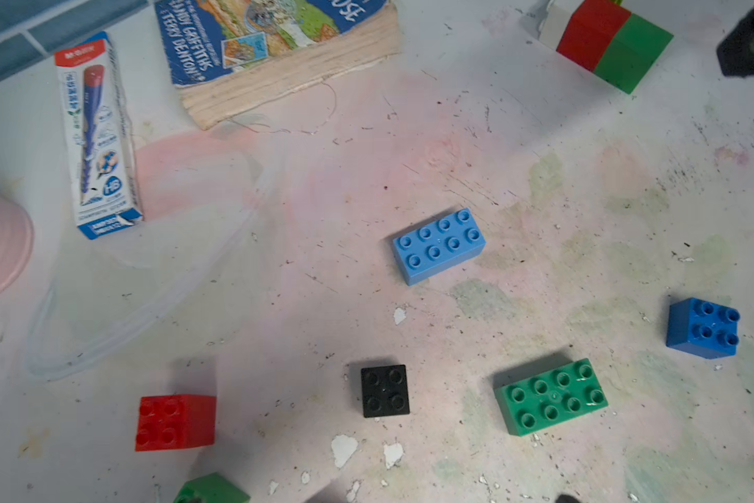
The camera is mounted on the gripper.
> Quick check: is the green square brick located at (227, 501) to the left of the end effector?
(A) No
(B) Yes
(B) Yes
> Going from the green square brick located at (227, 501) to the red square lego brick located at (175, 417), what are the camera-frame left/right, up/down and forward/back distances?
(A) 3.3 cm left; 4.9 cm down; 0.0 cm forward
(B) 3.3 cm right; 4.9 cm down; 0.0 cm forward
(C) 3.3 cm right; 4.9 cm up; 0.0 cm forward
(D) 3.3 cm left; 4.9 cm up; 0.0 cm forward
(D) 3.3 cm left; 4.9 cm up; 0.0 cm forward
